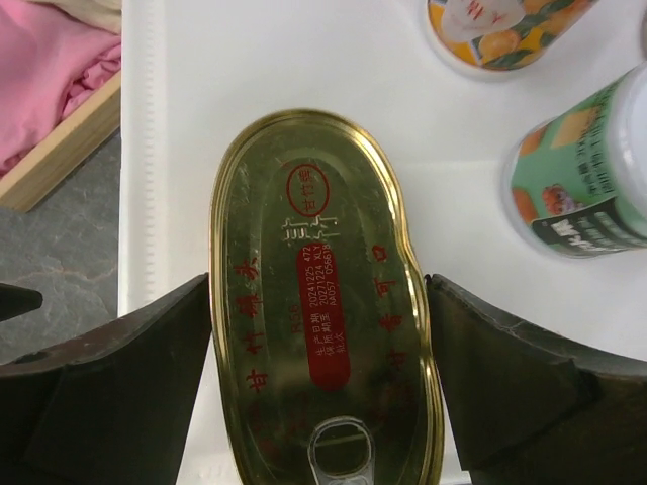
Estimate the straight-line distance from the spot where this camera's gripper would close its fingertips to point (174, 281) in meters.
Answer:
0.064

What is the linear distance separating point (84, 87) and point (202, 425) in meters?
0.447

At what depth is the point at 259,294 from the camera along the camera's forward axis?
0.126 m

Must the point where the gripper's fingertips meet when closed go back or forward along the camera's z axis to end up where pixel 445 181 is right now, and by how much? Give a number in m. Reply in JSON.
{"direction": "forward", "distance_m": 0.037}

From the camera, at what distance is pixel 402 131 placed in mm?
187

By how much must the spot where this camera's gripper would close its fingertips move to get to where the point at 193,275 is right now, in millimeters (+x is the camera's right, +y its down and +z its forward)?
(-54, -3, 19)

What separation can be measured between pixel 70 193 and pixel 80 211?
0.086 ft

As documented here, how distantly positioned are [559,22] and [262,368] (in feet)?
0.570

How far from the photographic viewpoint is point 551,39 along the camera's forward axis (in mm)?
169

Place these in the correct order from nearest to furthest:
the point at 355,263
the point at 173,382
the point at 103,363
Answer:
the point at 103,363 → the point at 173,382 → the point at 355,263

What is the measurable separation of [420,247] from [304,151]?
0.244 feet

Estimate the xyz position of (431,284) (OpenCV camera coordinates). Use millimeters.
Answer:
(38, 15, 141)

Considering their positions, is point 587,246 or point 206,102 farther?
point 206,102

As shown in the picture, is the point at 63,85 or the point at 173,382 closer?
the point at 173,382

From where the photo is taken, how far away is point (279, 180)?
5.32 inches

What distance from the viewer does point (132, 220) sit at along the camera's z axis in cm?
16.9

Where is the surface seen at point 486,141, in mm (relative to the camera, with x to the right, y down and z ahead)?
(79, -49, 191)

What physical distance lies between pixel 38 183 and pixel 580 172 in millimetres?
521

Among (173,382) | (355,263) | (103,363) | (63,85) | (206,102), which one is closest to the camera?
(103,363)

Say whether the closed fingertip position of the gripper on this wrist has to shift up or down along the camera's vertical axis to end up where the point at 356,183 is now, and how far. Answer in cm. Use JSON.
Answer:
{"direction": "up", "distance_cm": 3.8}

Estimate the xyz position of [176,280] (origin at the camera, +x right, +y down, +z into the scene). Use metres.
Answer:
(-0.063, 0.016, 0.168)

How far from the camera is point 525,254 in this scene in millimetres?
186

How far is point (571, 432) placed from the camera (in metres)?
0.063

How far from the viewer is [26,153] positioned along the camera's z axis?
43.5 cm

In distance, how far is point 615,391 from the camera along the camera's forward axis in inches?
2.09

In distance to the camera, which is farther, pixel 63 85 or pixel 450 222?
pixel 63 85

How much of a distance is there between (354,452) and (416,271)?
6.1 centimetres
